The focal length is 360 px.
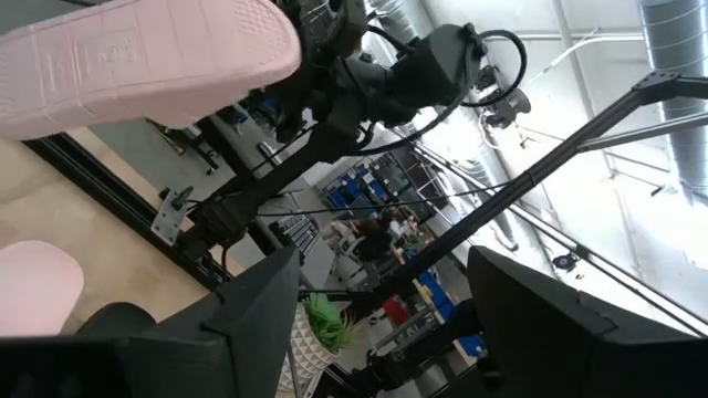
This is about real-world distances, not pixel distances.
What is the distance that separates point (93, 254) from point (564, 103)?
3.654 m

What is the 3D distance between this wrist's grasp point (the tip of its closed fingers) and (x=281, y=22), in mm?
234

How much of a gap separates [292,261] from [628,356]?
72mm

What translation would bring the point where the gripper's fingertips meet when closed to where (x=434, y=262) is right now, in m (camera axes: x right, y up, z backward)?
(0.167, -0.119, -0.712)

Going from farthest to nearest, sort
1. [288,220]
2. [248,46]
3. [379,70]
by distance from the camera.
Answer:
[288,220] → [379,70] → [248,46]

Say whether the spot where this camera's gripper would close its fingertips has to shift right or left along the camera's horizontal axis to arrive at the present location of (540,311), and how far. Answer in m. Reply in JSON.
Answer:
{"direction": "right", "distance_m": 0.028}

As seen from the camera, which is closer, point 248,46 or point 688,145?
point 248,46

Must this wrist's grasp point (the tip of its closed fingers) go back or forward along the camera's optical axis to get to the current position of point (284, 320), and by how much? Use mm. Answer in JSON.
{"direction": "back", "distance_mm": 20}

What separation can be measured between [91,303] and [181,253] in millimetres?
222

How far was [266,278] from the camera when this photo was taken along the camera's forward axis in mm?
82

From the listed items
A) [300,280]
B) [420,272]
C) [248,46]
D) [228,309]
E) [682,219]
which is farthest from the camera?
[682,219]

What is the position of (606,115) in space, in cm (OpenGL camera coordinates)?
(56.0, 19.5, -79.5)

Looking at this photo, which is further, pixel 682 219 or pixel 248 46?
pixel 682 219

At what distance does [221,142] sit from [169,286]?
54.0cm

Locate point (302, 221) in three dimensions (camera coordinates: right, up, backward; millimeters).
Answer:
(-205, -73, -1354)

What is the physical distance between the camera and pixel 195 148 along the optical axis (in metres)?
3.573

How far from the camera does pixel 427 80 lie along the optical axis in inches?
13.16

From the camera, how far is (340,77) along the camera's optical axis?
33.8 centimetres

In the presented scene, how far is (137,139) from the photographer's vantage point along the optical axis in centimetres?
274.0

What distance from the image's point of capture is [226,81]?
259mm

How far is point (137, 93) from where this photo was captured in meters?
0.243

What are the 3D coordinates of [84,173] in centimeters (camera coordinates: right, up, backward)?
(-44.0, 4.8, -57.3)

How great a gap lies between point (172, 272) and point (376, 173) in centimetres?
452.0

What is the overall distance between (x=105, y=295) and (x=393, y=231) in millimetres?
4223

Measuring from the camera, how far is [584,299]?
2.86 inches

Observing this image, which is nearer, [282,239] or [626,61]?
[282,239]

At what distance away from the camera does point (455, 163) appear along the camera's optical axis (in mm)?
4940
